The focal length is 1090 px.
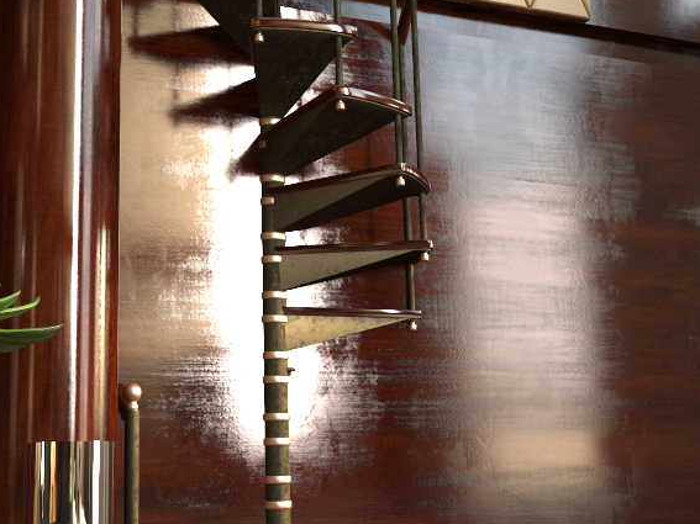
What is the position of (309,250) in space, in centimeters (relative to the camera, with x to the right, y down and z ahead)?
(-11, -3, 304)

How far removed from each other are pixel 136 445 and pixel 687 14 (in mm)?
3245

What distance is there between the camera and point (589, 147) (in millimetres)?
3613

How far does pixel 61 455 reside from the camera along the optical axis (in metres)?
1.15

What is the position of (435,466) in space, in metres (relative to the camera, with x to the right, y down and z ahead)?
(0.24, 0.59, 3.16)

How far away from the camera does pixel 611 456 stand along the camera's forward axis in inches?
135

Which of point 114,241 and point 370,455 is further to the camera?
point 370,455

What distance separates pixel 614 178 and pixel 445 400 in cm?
100

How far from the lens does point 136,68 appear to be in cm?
299

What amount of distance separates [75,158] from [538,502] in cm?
172

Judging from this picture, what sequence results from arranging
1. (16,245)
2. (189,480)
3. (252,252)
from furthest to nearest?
(252,252) → (189,480) → (16,245)

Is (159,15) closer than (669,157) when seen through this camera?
Yes

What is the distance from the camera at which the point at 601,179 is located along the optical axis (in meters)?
3.61

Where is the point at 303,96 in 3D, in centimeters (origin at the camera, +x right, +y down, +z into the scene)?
(-14, -48, 320)

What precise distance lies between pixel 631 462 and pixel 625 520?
0.18 m

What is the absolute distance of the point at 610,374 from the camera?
3482mm

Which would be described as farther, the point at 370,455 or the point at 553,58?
the point at 553,58

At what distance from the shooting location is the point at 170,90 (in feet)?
9.93

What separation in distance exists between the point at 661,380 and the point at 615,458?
319mm

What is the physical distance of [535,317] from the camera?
3401 mm

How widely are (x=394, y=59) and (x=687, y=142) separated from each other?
1.37 m

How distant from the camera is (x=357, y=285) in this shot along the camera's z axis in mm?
3161

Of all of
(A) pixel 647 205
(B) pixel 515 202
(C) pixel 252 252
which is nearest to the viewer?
(C) pixel 252 252
